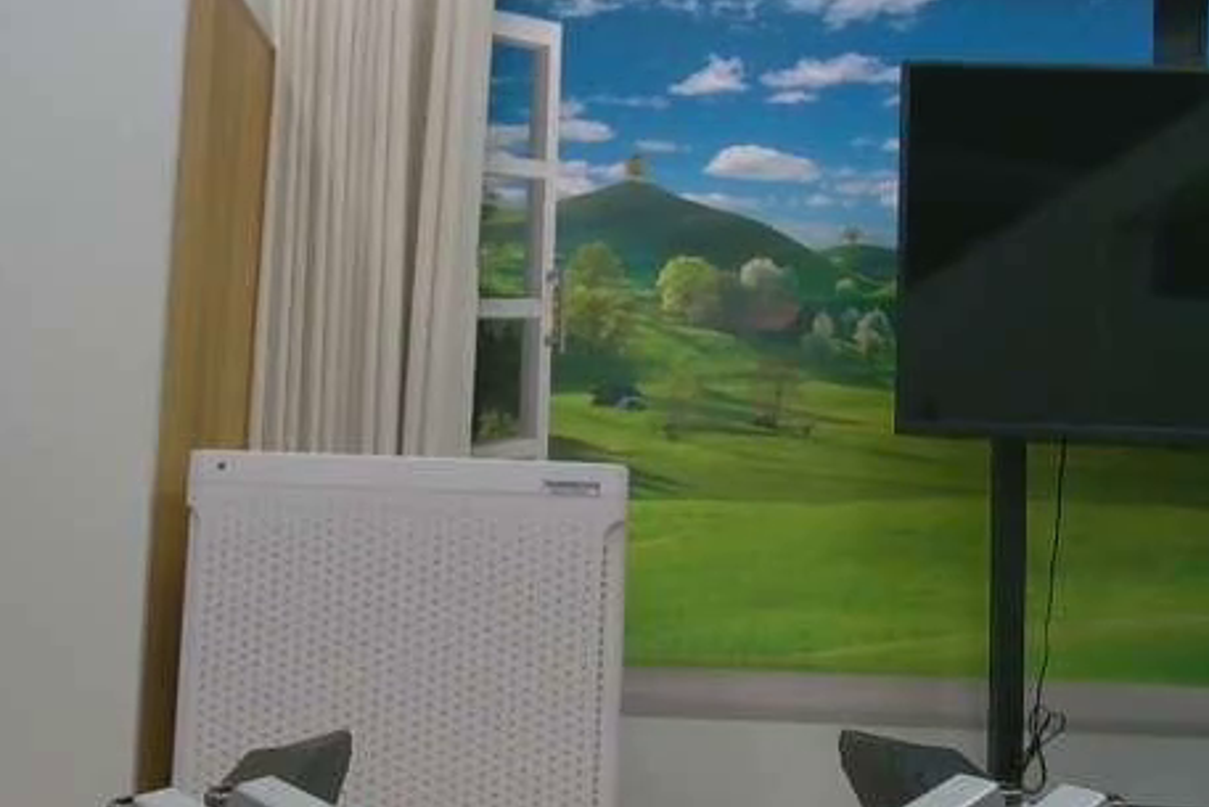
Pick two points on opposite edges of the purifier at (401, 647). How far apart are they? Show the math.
Actual size ≈ 54.2 cm
Edges: (183, 639), (619, 655)
Apparent size = √((619 − 183)² + (655 − 639)²) = 436 px
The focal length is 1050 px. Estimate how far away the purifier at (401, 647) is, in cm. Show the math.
Depth = focal length × actual size ÷ apparent size = 1050 × 54.2 ÷ 436 = 130.5 cm
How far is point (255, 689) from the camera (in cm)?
128.8
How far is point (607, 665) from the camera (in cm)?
126.9
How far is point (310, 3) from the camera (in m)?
1.761
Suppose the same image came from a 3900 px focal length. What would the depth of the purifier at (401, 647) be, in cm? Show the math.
Depth = focal length × actual size ÷ apparent size = 3900 × 54.2 ÷ 436 = 484.8 cm
